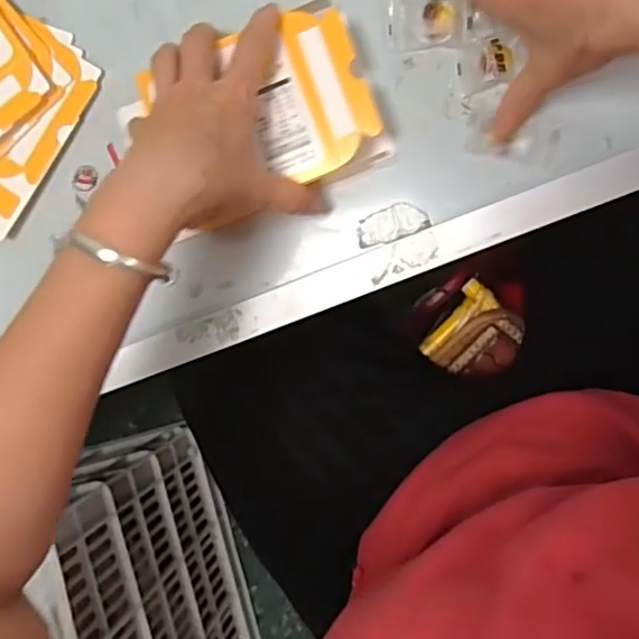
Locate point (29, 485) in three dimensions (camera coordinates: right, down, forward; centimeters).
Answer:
(-11.9, 6.6, 29.6)

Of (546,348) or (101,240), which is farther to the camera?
(546,348)

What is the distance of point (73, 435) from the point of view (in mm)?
310

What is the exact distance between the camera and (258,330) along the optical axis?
1.436 feet

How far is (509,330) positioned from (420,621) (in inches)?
12.79

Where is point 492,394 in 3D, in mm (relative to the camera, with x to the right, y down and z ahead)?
(135, 54, 509)

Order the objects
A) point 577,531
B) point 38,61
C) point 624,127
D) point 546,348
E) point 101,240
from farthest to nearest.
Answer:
point 546,348 → point 38,61 → point 624,127 → point 101,240 → point 577,531

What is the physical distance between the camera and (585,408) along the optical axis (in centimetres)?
40.9

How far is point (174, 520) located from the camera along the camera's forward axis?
39.30 inches

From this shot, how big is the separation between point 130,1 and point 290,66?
14.4 cm

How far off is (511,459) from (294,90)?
26.2 cm

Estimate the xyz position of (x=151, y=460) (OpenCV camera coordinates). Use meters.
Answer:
(-0.233, 0.189, 0.987)

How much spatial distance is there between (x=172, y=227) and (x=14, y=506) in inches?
5.29

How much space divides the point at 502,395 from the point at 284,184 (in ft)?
0.81

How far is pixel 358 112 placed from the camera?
0.38m

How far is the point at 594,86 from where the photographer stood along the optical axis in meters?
0.38

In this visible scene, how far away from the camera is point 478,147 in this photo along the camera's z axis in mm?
393

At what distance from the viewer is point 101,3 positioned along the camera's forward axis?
0.44 m

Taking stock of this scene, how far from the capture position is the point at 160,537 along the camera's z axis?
977mm

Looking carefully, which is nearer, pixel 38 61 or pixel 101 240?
pixel 101 240

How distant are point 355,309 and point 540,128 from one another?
218 mm

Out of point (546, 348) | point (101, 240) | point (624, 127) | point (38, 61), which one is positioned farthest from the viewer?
point (546, 348)
